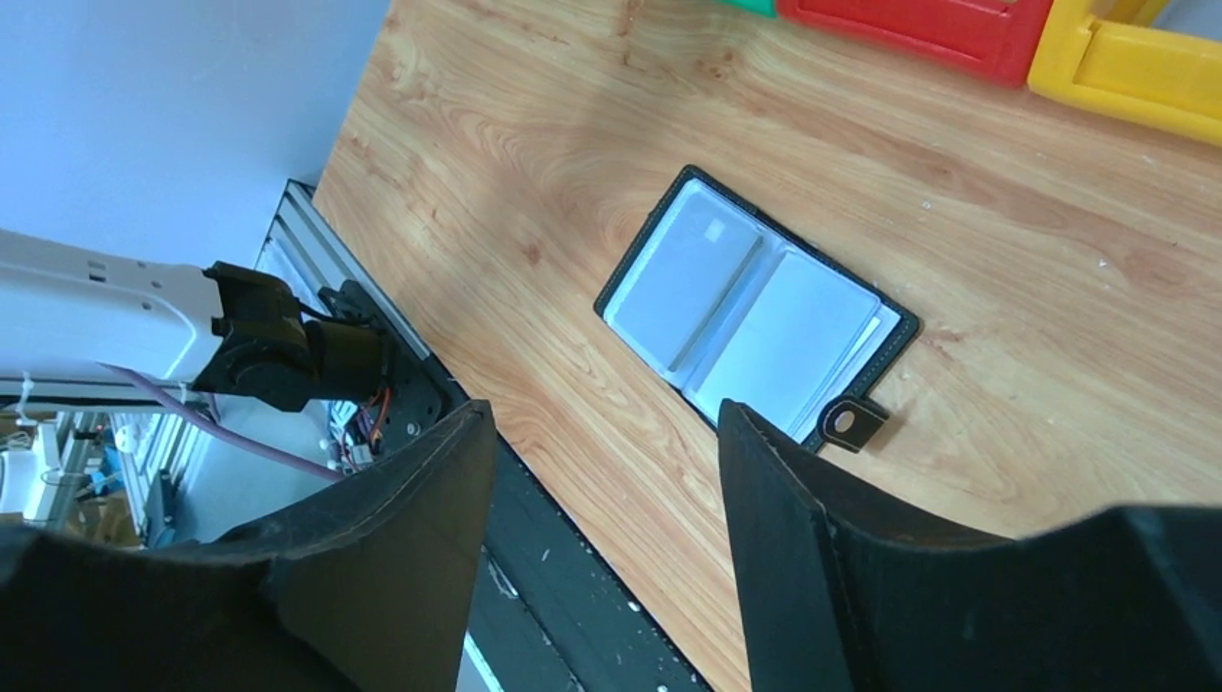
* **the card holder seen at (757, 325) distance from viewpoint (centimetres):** 31
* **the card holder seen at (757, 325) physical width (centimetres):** 10
